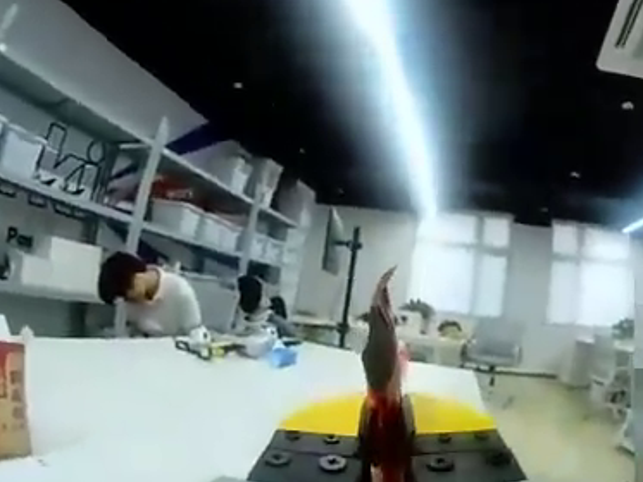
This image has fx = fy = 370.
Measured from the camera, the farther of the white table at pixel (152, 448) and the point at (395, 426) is the white table at pixel (152, 448).
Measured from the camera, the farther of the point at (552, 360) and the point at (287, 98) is the point at (552, 360).
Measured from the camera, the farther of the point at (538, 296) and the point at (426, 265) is the point at (426, 265).
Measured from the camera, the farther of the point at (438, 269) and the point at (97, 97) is the point at (438, 269).
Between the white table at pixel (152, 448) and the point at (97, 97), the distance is two hundred seventy-eight centimetres.
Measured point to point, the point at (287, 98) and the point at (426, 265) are three hundred six centimetres apart.
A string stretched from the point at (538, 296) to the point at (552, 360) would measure ninety-two centimetres.
